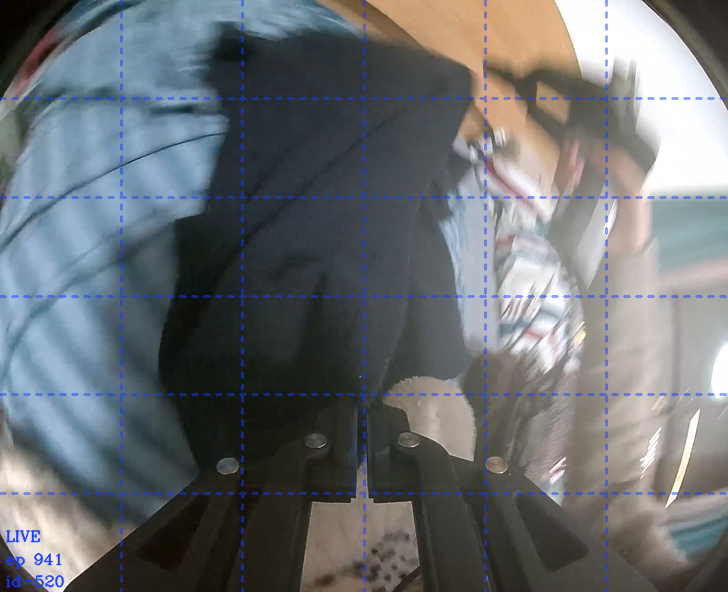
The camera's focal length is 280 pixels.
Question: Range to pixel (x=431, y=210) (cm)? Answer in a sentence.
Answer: In camera coordinates, pixel (x=431, y=210) has a depth of 45.4 centimetres.

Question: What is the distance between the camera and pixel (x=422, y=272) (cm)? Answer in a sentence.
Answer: Relative to the camera, pixel (x=422, y=272) sits at a depth of 43.7 centimetres.

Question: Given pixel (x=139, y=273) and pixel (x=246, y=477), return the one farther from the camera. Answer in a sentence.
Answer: Of the pair pixel (x=139, y=273) and pixel (x=246, y=477), the one farther out is pixel (x=139, y=273).

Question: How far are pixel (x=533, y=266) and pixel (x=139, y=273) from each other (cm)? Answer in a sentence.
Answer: Measured point to point, pixel (x=533, y=266) and pixel (x=139, y=273) are 87.3 centimetres apart.

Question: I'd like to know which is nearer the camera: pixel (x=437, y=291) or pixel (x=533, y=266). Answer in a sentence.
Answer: When pixel (x=437, y=291) and pixel (x=533, y=266) are compared by distance to the camera, the closer is pixel (x=437, y=291).

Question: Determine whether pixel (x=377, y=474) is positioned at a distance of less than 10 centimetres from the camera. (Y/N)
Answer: Y

